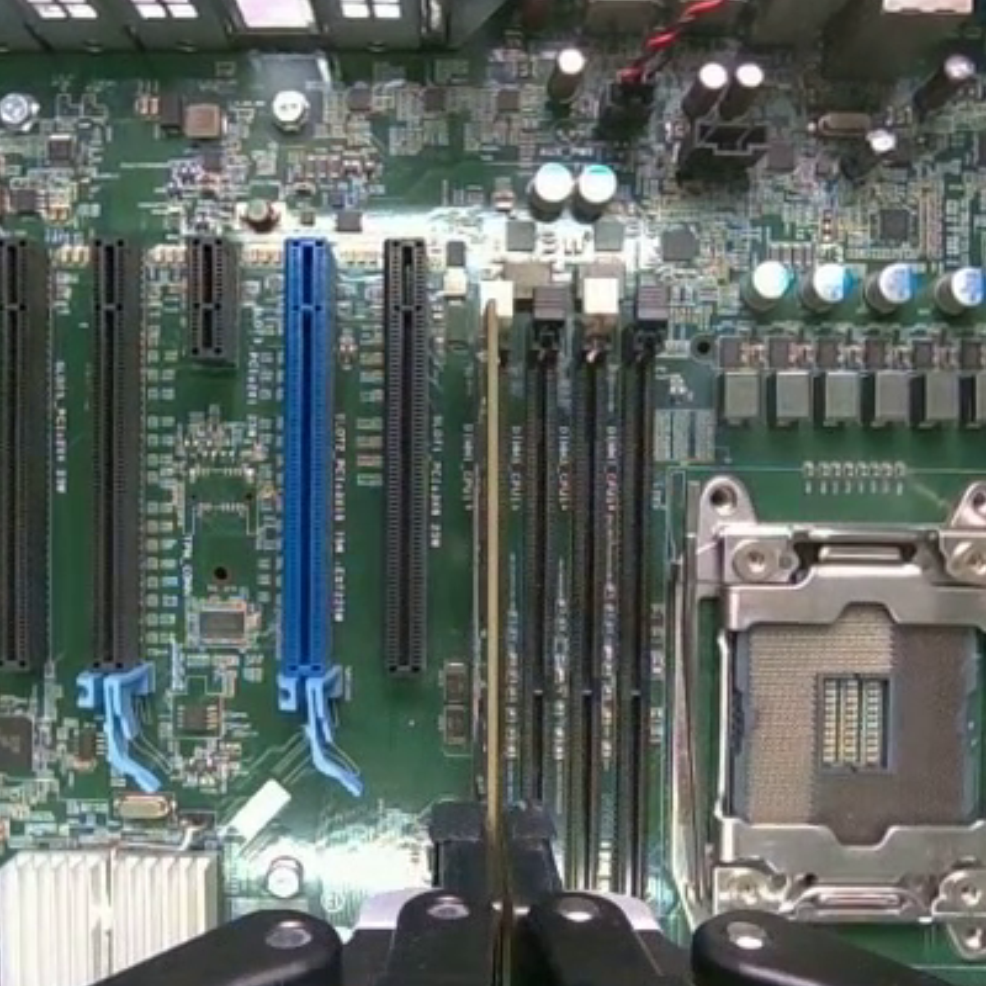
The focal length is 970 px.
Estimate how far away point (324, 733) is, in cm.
19.8
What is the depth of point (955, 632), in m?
0.20
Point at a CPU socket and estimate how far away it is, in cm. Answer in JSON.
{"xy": [873, 642], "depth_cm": 20.5}
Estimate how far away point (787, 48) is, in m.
0.21
